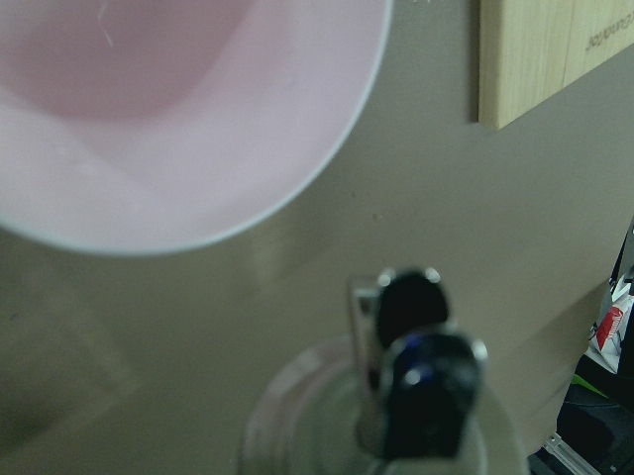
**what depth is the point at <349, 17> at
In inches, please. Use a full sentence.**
The estimated depth of the point at <349, 17> from the camera is 3.5 in.

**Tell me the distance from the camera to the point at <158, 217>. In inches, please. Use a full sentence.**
The z-distance from the camera to the point at <158, 217> is 3.5 in.

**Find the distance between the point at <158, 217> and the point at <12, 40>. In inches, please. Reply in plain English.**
Straight-line distance, the point at <158, 217> to the point at <12, 40>: 3.0 in.

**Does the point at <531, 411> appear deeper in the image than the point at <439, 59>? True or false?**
True

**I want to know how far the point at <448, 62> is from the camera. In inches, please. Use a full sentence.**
Seen from the camera, the point at <448, 62> lies at a depth of 10.6 in.

